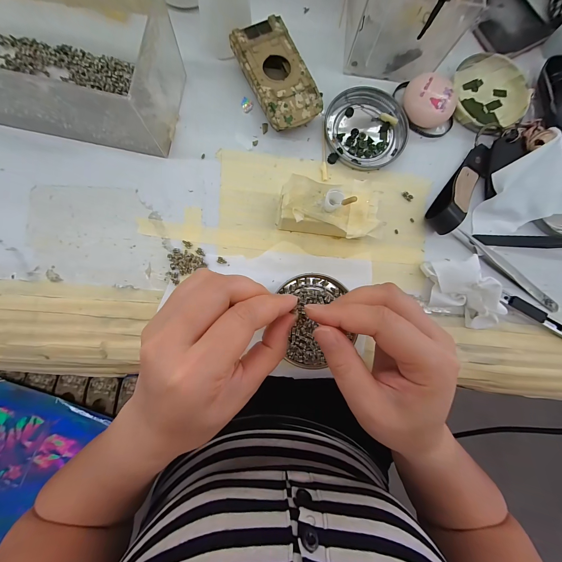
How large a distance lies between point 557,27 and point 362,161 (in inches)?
9.76

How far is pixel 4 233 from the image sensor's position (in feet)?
0.732

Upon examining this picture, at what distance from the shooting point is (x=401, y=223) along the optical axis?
0.247 metres

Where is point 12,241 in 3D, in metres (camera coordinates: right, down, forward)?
(-0.231, -0.034, 0.223)

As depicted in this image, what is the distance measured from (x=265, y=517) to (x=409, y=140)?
34.5cm

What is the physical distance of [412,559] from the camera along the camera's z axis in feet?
0.556

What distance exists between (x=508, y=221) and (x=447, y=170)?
0.076 metres

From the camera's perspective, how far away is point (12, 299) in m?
0.212

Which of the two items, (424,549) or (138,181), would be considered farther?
(138,181)

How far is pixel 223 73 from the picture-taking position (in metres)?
0.250

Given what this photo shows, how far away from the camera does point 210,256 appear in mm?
231

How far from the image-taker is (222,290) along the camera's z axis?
137 millimetres

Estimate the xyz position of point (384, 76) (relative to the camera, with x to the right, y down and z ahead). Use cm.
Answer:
(10.6, -20.9, 26.4)

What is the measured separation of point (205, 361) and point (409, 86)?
0.973ft

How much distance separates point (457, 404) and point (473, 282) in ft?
3.830

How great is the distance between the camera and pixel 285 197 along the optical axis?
0.663 feet

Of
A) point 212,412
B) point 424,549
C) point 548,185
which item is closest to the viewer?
point 212,412

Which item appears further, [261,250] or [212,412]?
[261,250]

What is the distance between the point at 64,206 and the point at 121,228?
5.3cm

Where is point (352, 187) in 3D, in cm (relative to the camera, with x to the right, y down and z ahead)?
(5.9, -7.7, 21.1)

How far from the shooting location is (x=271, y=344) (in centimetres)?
16.2

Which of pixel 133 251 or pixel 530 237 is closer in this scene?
pixel 133 251

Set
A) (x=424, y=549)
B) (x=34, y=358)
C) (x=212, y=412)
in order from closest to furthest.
1. (x=212, y=412)
2. (x=424, y=549)
3. (x=34, y=358)
